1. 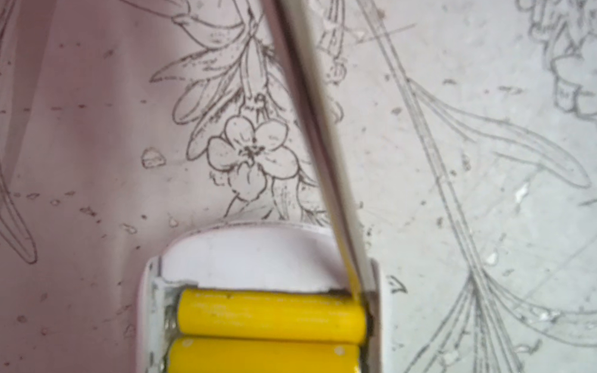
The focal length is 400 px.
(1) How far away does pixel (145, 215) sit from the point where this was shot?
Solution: That's 0.104 m.
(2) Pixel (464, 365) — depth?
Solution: About 0.099 m.
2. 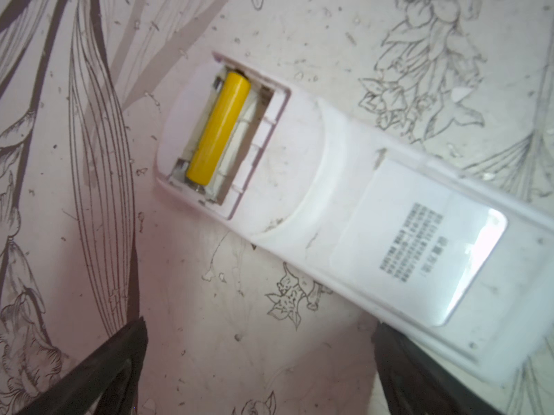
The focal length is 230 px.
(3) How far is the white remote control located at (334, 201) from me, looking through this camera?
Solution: About 0.085 m from the camera.
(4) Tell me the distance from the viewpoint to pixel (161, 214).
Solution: It's about 0.109 m away.
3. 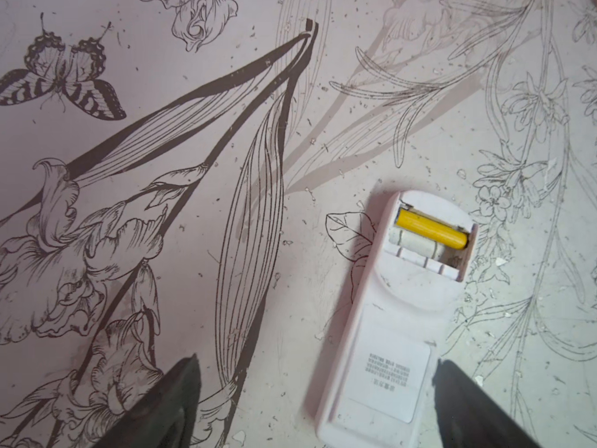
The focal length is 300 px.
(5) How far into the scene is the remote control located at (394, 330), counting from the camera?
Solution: About 0.171 m from the camera.
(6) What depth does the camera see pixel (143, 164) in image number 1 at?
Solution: It's roughly 0.105 m from the lens.
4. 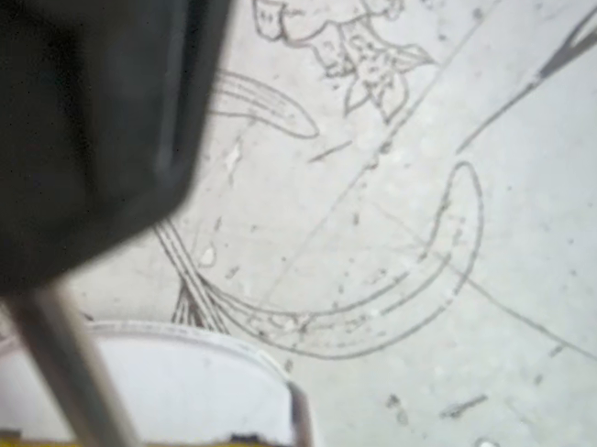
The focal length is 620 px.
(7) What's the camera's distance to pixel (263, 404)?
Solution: Approximately 0.091 m.
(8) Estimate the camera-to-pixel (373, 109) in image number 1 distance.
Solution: 0.105 m.
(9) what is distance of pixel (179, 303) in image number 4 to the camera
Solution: The camera is 0.102 m from pixel (179, 303) in image number 4.
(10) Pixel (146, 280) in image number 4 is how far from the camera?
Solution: Close to 0.101 m.
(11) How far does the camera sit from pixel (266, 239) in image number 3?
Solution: Maybe 0.194 m.
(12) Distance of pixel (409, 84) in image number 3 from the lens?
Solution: Somewhere near 0.198 m.
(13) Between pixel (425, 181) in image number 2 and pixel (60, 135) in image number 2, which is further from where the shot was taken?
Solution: Probably pixel (60, 135) in image number 2.
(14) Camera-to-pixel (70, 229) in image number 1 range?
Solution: I'd say 0.104 m.
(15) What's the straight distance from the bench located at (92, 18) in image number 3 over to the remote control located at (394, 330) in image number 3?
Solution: Approximately 0.281 m.
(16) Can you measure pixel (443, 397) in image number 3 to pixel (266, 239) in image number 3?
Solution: Close to 0.129 m.
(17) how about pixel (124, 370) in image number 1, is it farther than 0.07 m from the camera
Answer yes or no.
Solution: yes
